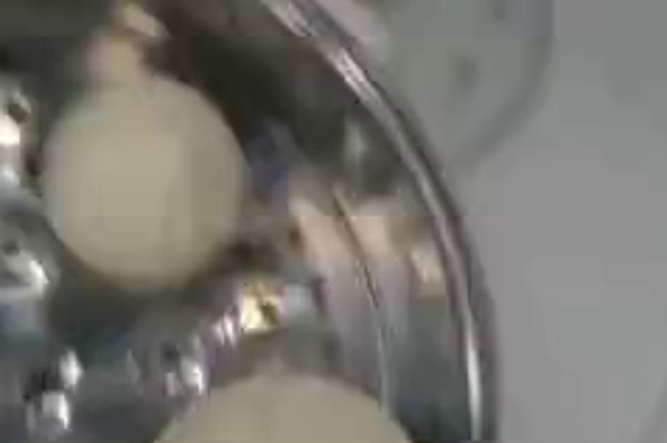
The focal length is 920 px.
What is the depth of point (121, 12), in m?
0.34
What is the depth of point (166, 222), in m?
0.31
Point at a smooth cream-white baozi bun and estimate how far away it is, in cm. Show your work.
Location: (141, 147)
Edges: (71, 107), (214, 250)
Span in pixels = √((214 − 71)² + (250 − 107)²) = 202 px
True span ≈ 7.0 cm
Distance = focal length × true span ÷ span in pixels = 920 × 7.0 ÷ 202 = 31.9 cm
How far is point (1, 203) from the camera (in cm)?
33.9
